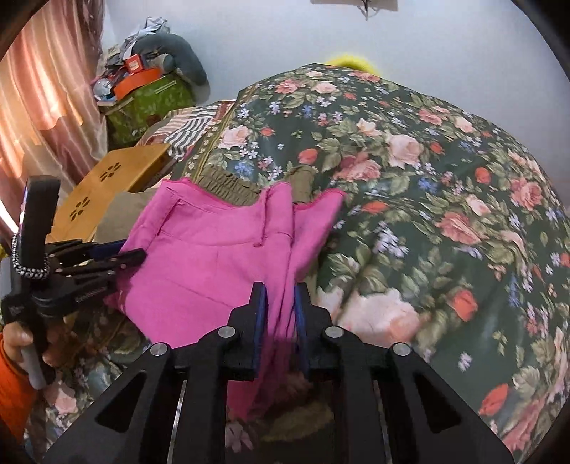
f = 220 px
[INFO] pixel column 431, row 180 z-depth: 8.6 in
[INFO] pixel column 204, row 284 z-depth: 6.1 in
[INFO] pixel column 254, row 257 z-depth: 5.7 in
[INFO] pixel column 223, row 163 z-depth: 11.9 in
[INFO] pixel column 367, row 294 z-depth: 4.4 in
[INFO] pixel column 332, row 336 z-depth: 2.8 in
